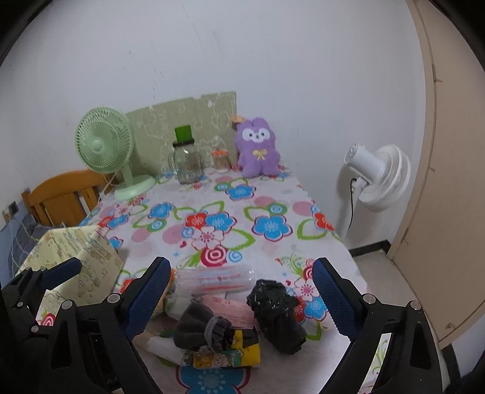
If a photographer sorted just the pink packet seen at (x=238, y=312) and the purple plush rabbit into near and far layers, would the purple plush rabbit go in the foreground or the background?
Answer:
The background
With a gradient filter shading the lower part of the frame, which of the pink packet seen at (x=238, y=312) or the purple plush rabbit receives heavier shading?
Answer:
The pink packet
